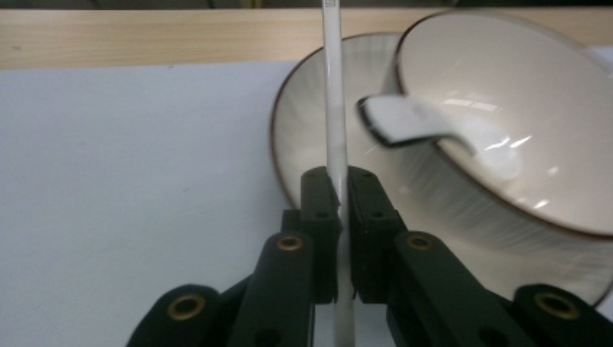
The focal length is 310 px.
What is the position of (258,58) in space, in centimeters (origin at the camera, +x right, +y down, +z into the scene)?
(-4.0, -9.5, 25.8)

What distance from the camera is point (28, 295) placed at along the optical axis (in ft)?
0.402

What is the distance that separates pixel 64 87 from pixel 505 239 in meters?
0.233

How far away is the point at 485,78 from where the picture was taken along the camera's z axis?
0.162 m

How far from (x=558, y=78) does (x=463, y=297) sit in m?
0.153

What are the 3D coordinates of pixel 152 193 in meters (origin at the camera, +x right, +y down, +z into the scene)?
(-0.076, 0.009, 0.154)

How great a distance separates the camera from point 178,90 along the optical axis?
0.634 ft

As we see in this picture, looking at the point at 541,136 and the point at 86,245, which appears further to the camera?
the point at 541,136

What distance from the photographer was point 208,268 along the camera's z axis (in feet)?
0.456

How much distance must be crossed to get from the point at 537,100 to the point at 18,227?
0.250 meters

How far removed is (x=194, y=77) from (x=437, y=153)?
0.162 metres

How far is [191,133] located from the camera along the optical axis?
6.98 inches

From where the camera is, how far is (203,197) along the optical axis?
6.20 inches

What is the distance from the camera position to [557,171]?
0.150m

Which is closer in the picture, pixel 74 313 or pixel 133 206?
pixel 74 313

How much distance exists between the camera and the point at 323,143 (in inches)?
7.03
